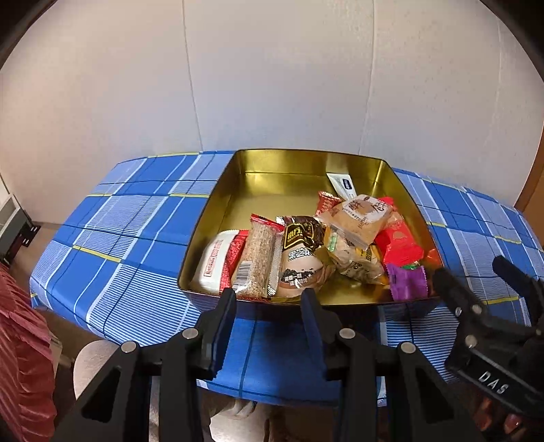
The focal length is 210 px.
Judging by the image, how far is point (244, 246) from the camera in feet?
0.798

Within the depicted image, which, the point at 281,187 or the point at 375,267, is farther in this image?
the point at 281,187

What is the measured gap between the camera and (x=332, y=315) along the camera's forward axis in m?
0.088

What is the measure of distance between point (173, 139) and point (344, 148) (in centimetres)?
43.3

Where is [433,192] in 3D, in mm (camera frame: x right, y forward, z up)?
(358, 365, 72)

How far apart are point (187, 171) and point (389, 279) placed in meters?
0.411

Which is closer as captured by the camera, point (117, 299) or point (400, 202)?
point (117, 299)

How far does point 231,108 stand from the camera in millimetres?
430

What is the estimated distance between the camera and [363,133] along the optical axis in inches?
16.80

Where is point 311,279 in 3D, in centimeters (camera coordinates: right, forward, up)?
(3.8, 19.3, -5.5)

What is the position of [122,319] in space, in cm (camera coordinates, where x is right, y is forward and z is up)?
(-17.6, 18.2, -11.2)

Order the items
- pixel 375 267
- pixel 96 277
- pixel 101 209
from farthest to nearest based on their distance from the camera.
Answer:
pixel 101 209
pixel 96 277
pixel 375 267

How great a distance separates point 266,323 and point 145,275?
0.548 ft

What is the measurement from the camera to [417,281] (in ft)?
0.599

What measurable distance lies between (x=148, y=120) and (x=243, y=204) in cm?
39.5

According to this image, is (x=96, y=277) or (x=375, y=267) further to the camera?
(x=96, y=277)

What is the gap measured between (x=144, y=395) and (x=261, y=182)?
351 mm

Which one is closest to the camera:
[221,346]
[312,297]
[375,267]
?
[221,346]

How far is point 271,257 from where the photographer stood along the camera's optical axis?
0.227 m

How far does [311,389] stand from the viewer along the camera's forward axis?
14.2cm

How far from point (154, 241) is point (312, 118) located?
39.6 cm

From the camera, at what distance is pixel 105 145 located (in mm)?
496

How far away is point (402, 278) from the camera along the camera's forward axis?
0.185 m
